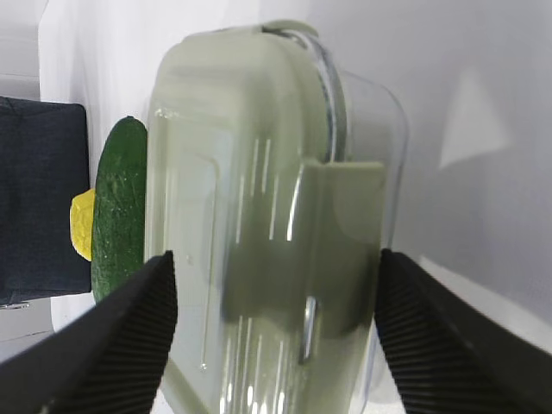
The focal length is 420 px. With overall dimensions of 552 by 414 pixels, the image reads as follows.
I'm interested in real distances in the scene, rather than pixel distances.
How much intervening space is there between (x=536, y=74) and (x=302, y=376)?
0.099 m

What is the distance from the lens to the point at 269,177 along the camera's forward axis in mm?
107

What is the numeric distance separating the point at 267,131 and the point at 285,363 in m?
0.061

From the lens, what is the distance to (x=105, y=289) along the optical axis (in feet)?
1.068

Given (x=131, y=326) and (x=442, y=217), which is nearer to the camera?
(x=131, y=326)

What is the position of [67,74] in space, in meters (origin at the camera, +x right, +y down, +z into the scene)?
(-0.291, -0.161, 0.590)

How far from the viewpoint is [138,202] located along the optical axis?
322mm

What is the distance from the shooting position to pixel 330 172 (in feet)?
0.332

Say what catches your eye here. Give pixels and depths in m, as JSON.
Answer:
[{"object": "box", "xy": [260, 172], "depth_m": 0.108}]

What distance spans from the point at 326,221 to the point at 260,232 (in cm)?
1.8

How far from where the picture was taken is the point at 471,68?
0.404ft

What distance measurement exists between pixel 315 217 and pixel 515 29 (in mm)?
73

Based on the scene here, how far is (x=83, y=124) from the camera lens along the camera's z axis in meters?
0.502

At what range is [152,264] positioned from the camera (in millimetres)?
106

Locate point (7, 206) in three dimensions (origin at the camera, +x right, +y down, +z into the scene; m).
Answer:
(-0.284, 0.016, 0.449)

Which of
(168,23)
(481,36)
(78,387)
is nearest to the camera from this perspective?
(78,387)

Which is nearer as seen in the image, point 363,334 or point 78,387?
point 78,387

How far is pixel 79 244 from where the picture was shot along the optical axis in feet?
1.294
